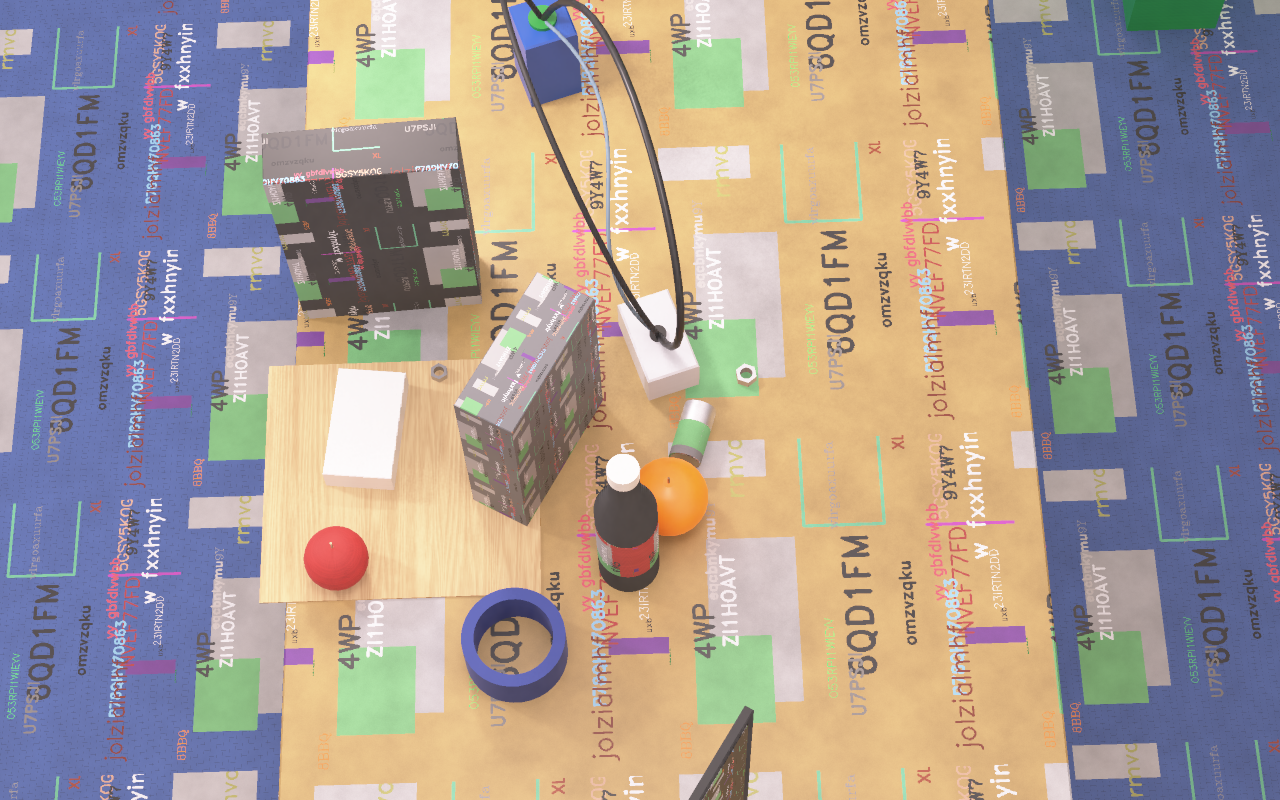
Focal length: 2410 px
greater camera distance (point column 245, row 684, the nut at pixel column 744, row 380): point column 245, row 684
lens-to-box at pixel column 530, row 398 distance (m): 2.2
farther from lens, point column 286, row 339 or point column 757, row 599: point column 286, row 339
